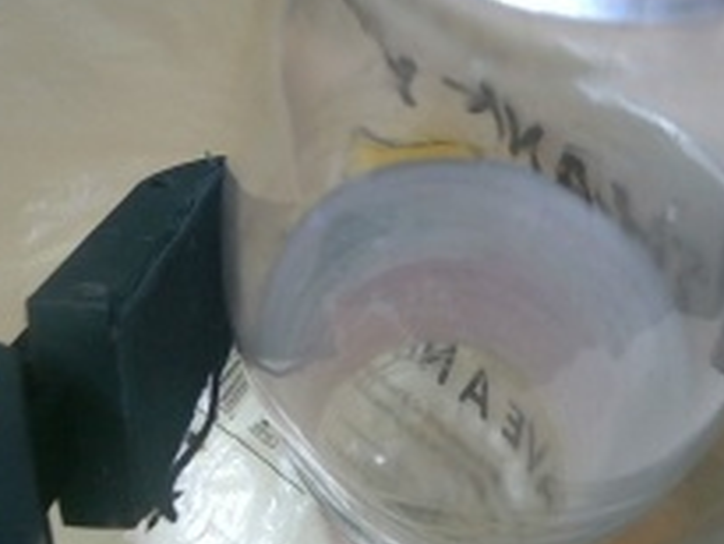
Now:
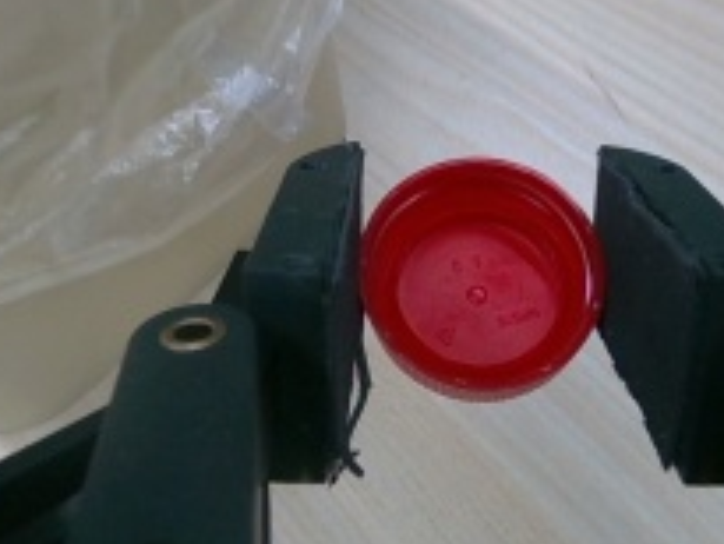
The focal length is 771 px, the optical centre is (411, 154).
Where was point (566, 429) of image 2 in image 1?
out of view
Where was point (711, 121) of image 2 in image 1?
out of view
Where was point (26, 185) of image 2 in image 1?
out of view
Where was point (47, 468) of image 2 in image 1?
on the gripper
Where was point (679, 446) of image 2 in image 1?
on the gripper
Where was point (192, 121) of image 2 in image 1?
out of view
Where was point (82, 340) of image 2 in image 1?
out of view
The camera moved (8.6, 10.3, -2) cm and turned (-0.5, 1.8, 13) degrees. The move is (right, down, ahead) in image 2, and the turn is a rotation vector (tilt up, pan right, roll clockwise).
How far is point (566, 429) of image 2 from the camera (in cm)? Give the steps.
In image 1: out of view, so can't triangulate
Depth ≈ 18.7 cm
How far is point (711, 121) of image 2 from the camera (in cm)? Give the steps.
In image 1: out of view, so can't triangulate
Depth ≈ 23.4 cm
